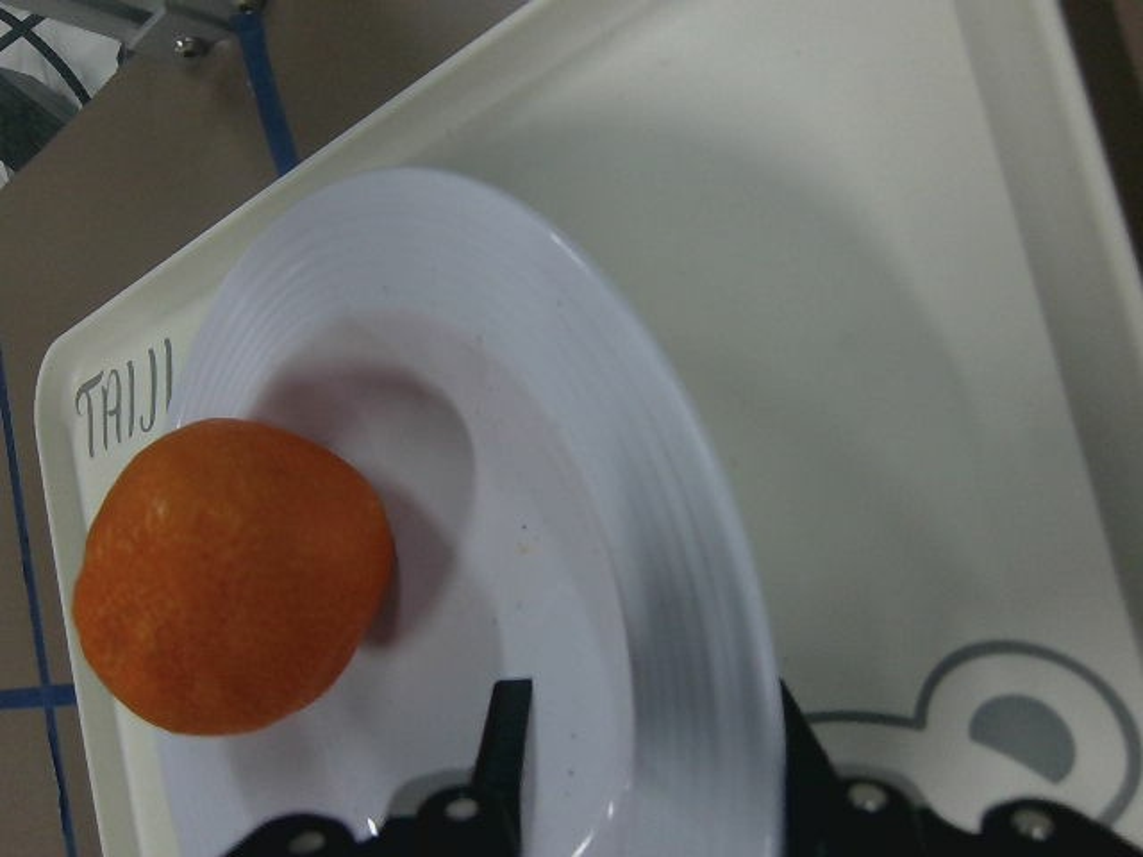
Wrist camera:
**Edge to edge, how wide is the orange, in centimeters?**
About 6.7 cm.

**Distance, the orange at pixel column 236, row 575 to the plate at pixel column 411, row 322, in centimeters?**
About 6.8 cm.

